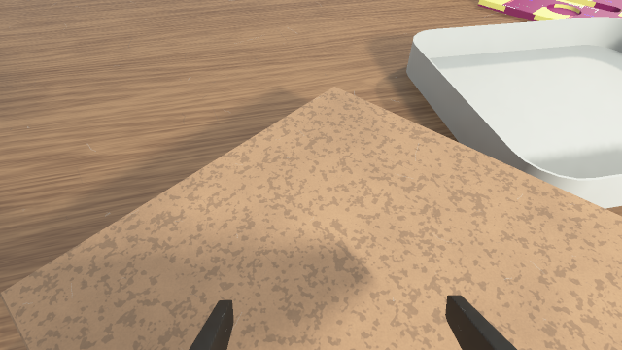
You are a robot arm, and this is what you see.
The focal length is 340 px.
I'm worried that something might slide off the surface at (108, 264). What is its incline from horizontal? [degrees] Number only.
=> 0
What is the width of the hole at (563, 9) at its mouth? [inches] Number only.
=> 1.5
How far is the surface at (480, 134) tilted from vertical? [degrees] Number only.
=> 0
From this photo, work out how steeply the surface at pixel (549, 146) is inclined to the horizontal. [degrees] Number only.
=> 0
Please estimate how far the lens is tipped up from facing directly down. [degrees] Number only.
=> 45
